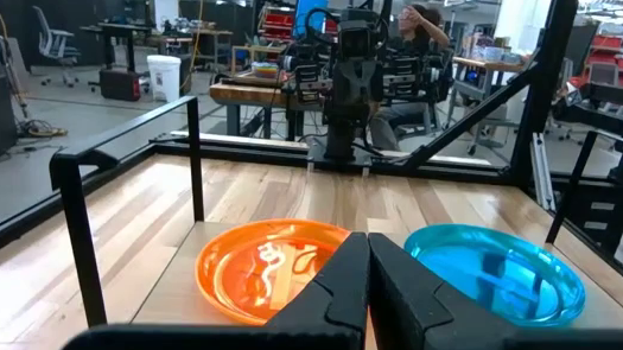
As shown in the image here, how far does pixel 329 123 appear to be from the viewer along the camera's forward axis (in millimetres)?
752

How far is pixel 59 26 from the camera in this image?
16.613 ft

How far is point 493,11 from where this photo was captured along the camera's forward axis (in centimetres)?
447.6

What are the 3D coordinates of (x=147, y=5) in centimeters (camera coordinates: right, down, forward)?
(-203.4, -211.6, 494.9)

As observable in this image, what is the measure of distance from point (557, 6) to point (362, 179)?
458 mm

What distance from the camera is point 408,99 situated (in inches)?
23.70

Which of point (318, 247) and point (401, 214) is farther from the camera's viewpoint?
point (401, 214)

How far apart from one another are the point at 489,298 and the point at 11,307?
0.421 meters

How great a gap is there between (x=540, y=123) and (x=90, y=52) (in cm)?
598.5

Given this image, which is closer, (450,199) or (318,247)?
(318,247)

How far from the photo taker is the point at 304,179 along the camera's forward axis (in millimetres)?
720

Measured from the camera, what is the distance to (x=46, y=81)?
5457 millimetres

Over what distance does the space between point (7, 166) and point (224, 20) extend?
294.3 cm

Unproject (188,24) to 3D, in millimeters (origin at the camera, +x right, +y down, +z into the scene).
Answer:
(-1562, -1917, 5023)

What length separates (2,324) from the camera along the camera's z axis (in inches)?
13.09

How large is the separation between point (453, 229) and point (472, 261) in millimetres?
46

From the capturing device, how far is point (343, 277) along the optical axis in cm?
7.5

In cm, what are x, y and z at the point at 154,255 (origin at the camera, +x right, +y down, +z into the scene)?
(-17.8, 9.2, 44.7)

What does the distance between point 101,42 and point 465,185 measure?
5842mm

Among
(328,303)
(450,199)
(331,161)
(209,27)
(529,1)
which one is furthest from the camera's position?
(209,27)

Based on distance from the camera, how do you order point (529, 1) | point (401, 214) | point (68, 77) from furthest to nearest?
point (68, 77)
point (529, 1)
point (401, 214)

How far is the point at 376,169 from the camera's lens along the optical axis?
2.549 ft

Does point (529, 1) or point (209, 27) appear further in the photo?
point (209, 27)
